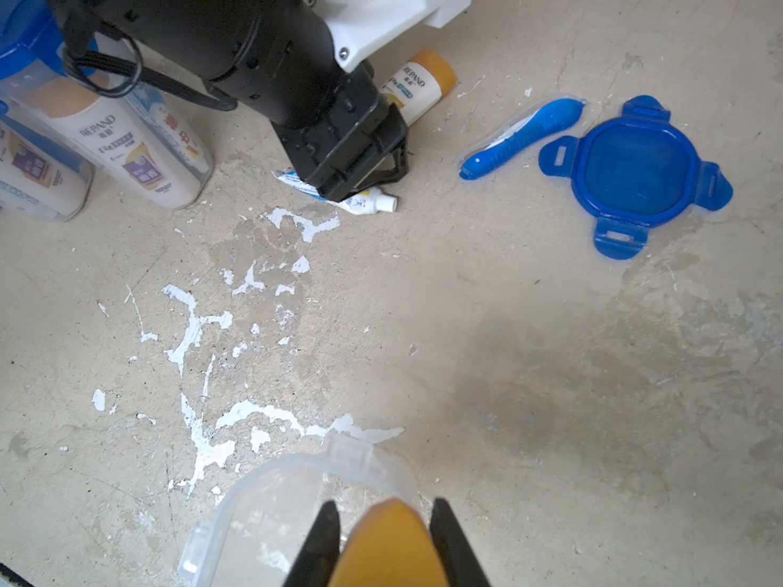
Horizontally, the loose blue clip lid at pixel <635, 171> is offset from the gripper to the right.
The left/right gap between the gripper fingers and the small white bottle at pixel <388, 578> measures one millimetre right.
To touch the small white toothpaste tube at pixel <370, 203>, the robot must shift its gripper ten millimetres left, thirty-five millimetres up and two hundred thirty-five millimetres forward.
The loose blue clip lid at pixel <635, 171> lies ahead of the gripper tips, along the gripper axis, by two hundred twenty-one millimetres.
